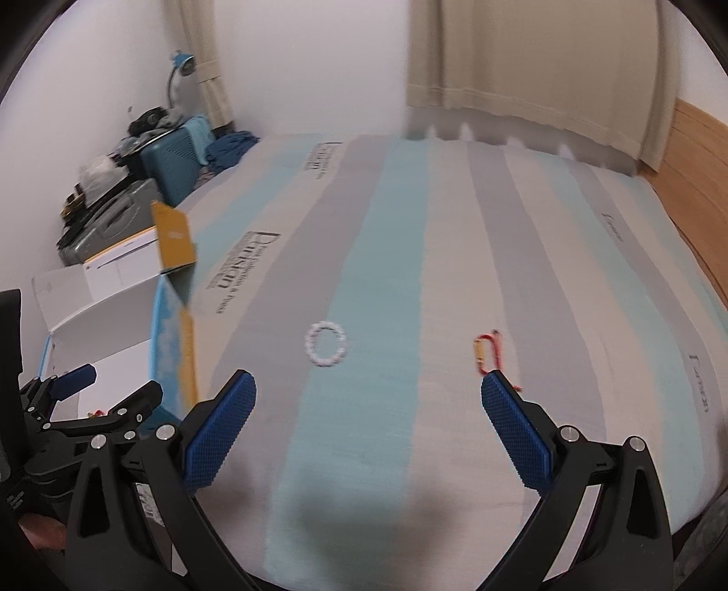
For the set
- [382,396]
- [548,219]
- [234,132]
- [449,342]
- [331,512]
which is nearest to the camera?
[331,512]

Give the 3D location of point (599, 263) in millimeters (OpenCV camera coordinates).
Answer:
(557, -80, 516)

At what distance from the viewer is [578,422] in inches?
11.19

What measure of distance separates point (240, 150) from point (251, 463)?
3.871 ft

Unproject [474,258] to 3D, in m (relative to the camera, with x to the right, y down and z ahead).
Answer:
(0.208, -0.076, 0.537)

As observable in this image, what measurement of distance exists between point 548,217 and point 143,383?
999 mm

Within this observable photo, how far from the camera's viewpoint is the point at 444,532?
0.723 feet

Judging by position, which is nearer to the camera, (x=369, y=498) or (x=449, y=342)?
(x=369, y=498)

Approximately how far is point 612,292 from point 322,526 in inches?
26.62

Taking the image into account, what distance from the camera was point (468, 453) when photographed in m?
0.284

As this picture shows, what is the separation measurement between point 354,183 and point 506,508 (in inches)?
32.96

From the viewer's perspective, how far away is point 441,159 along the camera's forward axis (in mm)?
873

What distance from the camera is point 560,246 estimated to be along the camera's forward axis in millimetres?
561

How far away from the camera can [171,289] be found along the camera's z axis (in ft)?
1.214

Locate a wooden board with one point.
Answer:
(701, 150)

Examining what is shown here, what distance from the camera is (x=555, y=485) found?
0.045 m

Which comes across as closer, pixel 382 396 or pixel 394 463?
pixel 394 463

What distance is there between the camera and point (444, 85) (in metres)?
0.755

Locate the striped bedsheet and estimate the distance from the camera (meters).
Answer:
(455,255), 0.545 meters
